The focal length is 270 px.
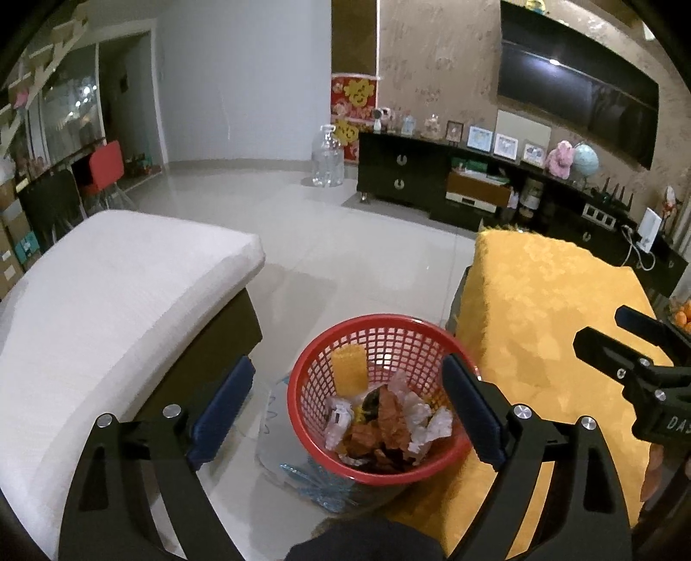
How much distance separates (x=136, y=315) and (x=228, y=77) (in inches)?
97.48

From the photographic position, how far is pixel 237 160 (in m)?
2.246

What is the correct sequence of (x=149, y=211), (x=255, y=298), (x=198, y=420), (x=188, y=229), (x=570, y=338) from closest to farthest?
1. (x=198, y=420)
2. (x=570, y=338)
3. (x=188, y=229)
4. (x=255, y=298)
5. (x=149, y=211)

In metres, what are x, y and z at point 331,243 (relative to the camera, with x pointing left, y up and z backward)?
(0.064, 0.198, -1.199)

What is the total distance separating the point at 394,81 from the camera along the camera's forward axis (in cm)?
132.2

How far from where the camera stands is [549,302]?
1.209ft

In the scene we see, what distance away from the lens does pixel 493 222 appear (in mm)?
1271

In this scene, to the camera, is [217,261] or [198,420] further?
[217,261]

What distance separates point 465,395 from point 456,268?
1084 millimetres

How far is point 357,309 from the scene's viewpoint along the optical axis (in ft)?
2.937

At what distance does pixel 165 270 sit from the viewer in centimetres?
37.0

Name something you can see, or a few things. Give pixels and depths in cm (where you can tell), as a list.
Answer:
- white cushioned bench [121, 293]: 32.2 cm
- yellow cloth [549, 310]: 35.3 cm
- dark TV cabinet [432, 181]: 127.8 cm
- clear water jug [328, 157]

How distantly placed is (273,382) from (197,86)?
9.376 feet

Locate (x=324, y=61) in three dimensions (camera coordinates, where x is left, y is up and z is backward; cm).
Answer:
(14.8, 158.2, -137.2)

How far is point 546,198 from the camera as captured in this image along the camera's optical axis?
1.100 m

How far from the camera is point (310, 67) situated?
4.711 feet

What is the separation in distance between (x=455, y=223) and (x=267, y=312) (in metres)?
1.091

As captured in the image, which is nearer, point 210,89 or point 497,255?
point 497,255
